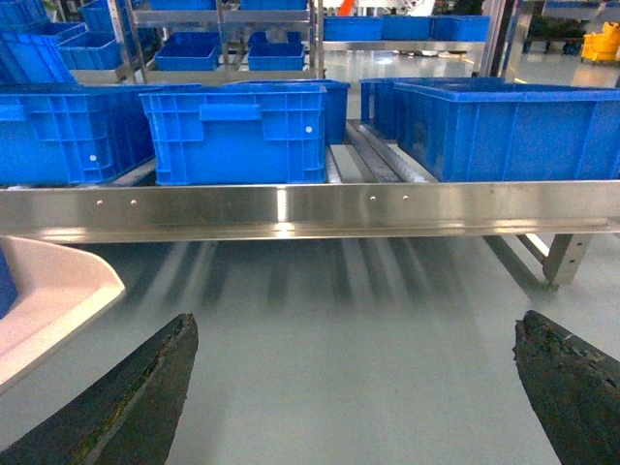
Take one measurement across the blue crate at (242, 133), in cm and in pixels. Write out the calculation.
True span: about 29.7 cm
Edge pixels: (153, 135), (323, 132)
Span in pixels = sqrt((323 - 153)^2 + (135 - 132)^2) = 170 px
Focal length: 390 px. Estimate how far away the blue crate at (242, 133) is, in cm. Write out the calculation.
Depth = focal length * true span / span in pixels = 390 * 29.7 / 170 = 68.1 cm
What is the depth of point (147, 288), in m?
1.024
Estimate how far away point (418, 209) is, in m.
0.695
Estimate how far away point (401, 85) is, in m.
0.973
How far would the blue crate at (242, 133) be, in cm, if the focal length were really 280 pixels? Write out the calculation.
Depth = focal length * true span / span in pixels = 280 * 29.7 / 170 = 48.9 cm
